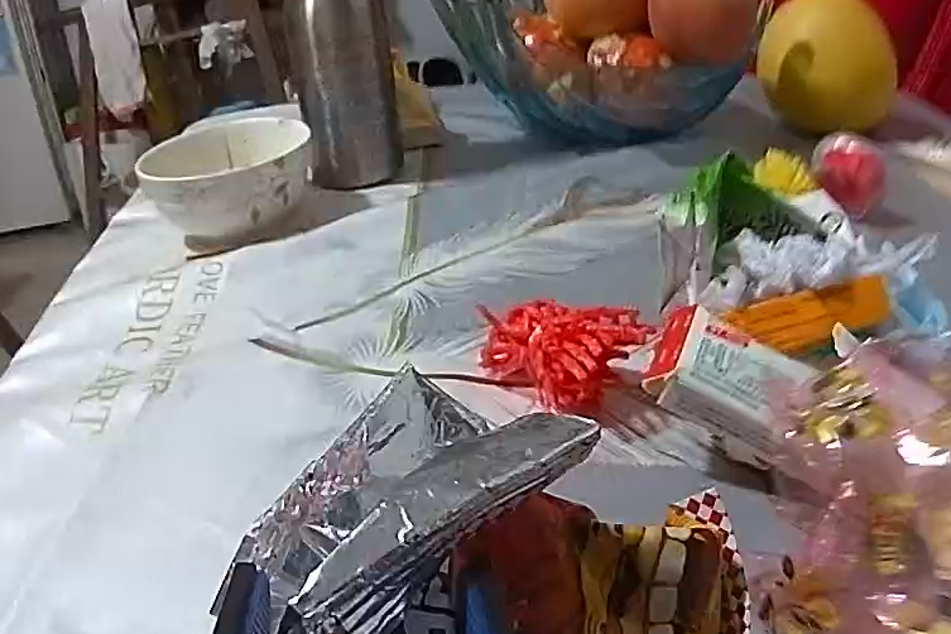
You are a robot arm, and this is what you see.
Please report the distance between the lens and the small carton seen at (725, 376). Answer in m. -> It's about 0.249 m away.
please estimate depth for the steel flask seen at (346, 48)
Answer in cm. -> Roughly 49.5 cm.
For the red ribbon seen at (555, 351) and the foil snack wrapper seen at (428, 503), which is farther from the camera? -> The red ribbon is further away.
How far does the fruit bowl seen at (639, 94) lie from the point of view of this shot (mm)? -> Approximately 508 mm.
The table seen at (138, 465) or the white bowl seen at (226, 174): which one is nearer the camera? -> The table is in front.
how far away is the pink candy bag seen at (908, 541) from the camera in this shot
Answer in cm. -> Its depth is about 19.3 cm.
